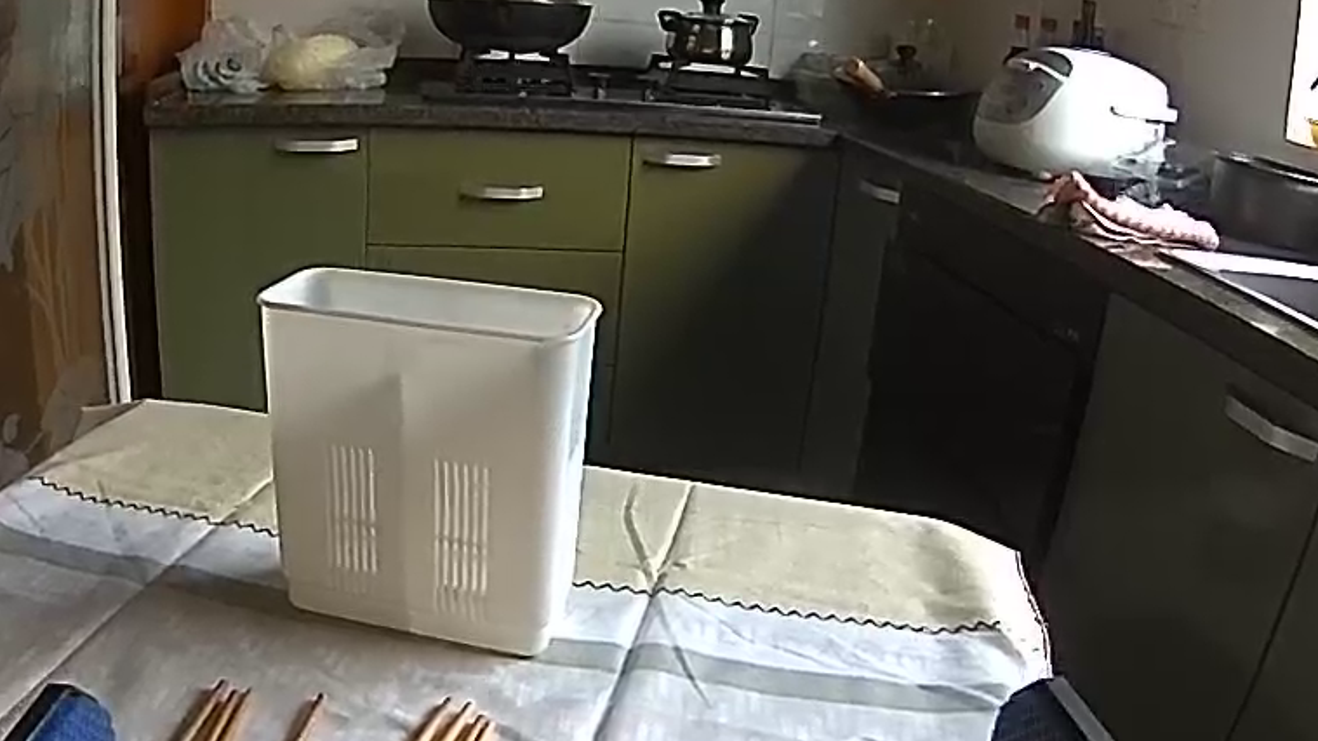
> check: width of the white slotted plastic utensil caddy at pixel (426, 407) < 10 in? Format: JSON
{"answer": true}
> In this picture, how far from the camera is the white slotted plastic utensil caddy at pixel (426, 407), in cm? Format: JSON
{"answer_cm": 44.9}
